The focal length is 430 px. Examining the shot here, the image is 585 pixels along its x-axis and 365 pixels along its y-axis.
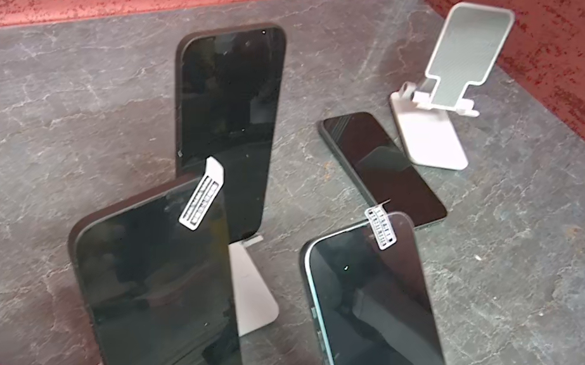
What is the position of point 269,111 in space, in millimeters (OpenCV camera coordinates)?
(-17, -42, 288)

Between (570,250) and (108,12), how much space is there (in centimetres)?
58.1

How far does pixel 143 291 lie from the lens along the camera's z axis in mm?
171

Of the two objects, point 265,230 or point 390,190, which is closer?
point 265,230

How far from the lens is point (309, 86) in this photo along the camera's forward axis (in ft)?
1.833

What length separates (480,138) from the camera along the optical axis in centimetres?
58.6

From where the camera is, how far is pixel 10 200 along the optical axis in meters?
0.325

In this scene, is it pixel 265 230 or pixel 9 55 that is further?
pixel 9 55

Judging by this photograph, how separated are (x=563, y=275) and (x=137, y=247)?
1.458ft

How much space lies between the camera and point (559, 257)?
0.491m

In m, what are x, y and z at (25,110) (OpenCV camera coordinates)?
(-0.268, -0.071, 0.393)

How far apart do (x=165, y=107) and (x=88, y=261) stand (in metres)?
0.331

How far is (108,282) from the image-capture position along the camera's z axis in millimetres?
158

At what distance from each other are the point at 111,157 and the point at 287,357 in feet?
0.771

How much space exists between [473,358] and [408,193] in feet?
0.515

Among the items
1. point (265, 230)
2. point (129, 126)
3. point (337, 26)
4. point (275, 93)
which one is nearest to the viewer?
point (275, 93)

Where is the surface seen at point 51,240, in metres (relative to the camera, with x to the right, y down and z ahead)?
(-0.197, 0.043, 0.316)

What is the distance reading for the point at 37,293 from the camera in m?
0.284

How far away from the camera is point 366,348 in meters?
0.233

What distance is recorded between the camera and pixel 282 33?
0.266 meters

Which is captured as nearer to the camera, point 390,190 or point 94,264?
point 94,264

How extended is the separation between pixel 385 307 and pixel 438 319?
0.576 feet

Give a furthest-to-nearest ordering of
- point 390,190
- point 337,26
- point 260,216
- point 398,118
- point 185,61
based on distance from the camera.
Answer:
point 337,26 → point 398,118 → point 390,190 → point 260,216 → point 185,61
